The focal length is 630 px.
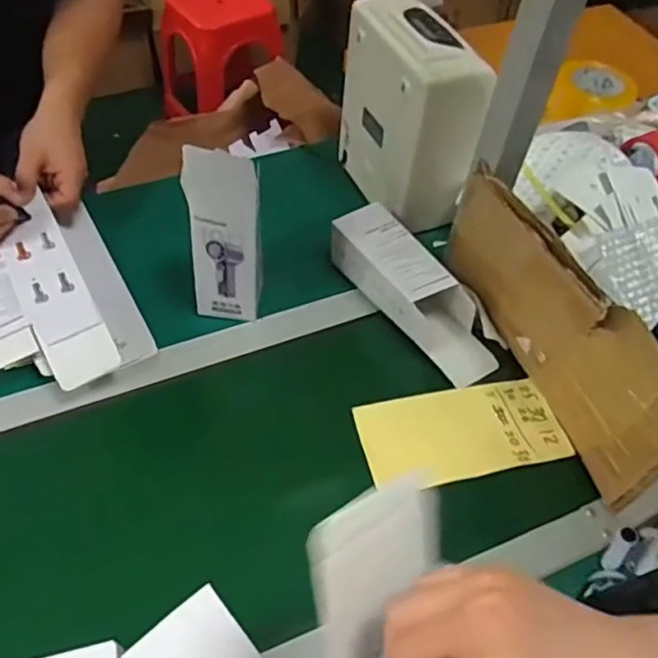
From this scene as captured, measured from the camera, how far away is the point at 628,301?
25.04 inches

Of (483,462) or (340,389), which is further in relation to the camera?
(340,389)

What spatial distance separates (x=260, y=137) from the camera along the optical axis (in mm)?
1319

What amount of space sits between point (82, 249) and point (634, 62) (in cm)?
108.2

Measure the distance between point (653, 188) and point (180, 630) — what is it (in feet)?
2.189

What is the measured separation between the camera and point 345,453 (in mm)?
805

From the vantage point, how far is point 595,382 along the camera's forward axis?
24.07 inches

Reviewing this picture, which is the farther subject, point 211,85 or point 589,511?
point 211,85

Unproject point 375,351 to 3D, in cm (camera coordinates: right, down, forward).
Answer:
(5.8, 2.8, 79.3)

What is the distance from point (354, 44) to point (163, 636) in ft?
2.268

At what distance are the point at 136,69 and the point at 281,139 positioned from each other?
112.4cm

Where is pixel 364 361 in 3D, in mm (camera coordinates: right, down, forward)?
(45, 41, 800)

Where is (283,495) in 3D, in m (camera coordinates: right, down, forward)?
(-0.059, 0.217, 0.808)

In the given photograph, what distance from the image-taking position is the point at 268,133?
1.314m

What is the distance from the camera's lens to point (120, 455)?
75.9 cm

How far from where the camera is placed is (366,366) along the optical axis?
0.799 meters

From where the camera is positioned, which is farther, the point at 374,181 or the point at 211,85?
the point at 211,85

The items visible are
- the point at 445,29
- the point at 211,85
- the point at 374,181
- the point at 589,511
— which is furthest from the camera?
the point at 211,85

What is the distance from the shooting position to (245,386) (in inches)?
31.97

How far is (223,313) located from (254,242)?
0.129 m

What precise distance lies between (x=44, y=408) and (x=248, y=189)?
34.3cm

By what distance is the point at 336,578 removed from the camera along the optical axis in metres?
0.256

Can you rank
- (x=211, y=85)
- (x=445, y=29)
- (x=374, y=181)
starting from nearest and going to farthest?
1. (x=445, y=29)
2. (x=374, y=181)
3. (x=211, y=85)
